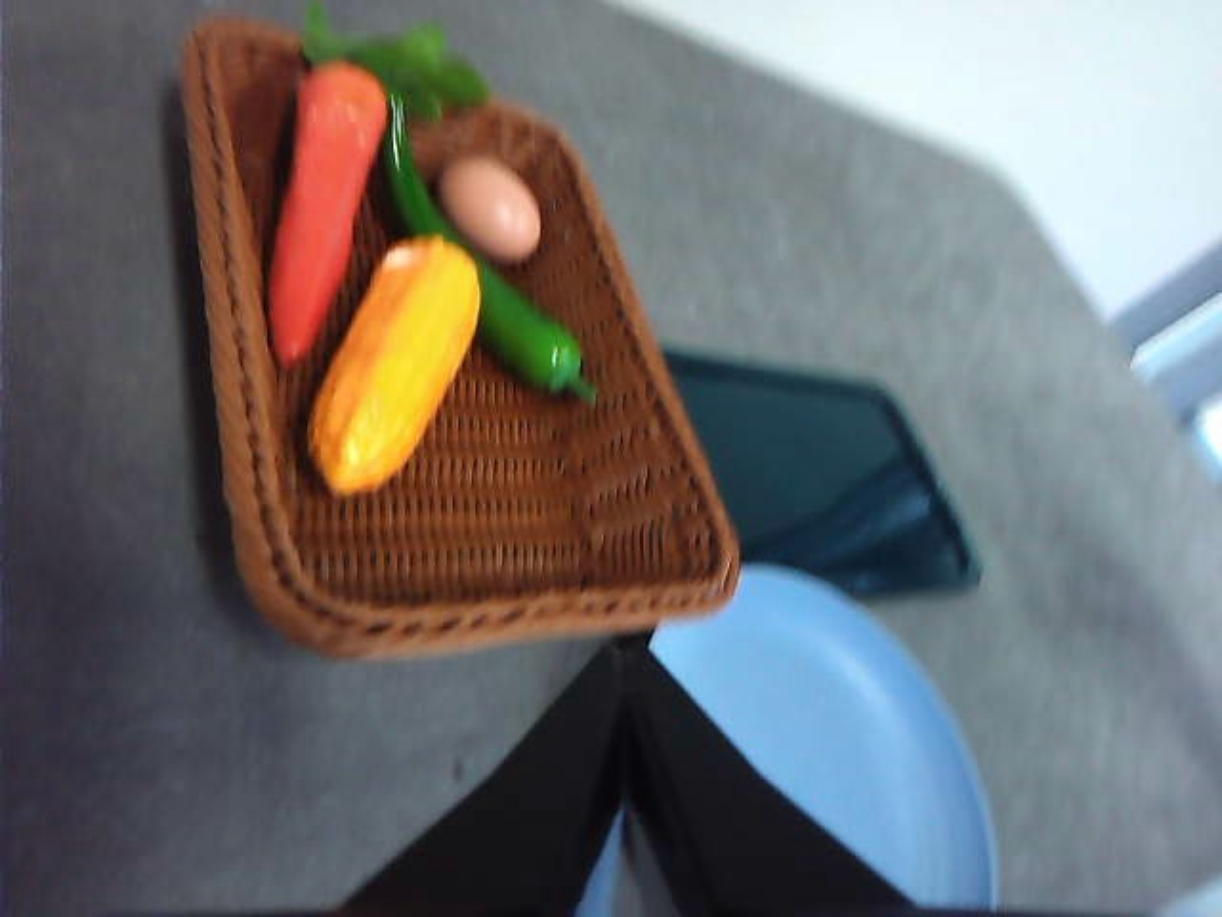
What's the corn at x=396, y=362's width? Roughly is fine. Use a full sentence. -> From the image, the width of the corn at x=396, y=362 is estimated at 45 millimetres.
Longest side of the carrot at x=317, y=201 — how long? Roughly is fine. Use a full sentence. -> From one end to the other, the carrot at x=317, y=201 is roughly 131 millimetres.
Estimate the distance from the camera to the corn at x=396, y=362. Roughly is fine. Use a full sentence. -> The z-distance from the camera to the corn at x=396, y=362 is 331 millimetres.
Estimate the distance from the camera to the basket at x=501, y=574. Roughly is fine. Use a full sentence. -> The estimated depth of the basket at x=501, y=574 from the camera is 363 millimetres.
